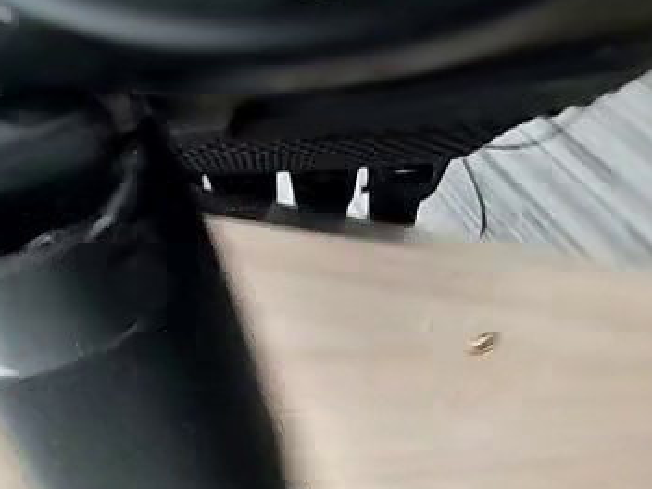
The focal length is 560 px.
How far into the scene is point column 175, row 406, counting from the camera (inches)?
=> about 2.4 inches
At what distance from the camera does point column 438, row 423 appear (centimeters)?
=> about 15.1 centimeters
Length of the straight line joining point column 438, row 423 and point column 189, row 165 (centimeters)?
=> about 10.6 centimeters
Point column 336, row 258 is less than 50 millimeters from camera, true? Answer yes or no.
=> no
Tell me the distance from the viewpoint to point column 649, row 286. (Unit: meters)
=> about 0.177 meters
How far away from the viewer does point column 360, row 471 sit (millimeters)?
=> about 149 millimeters
